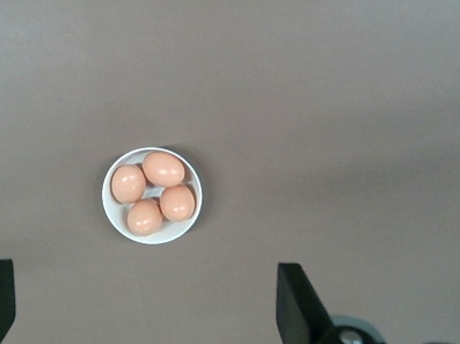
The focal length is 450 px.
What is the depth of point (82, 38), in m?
0.556
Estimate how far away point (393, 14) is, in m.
0.543
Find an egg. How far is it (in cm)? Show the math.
Location: (128, 180)
Edge pixels: (128, 165), (128, 203)
Size in pixels = 203 - 165 = 38 px
Physical size ≈ 4.5 cm
Depth = focal length · physical size / size in pixels = 450 · 4.5 / 38 = 53.3 cm
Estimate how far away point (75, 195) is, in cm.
58.2
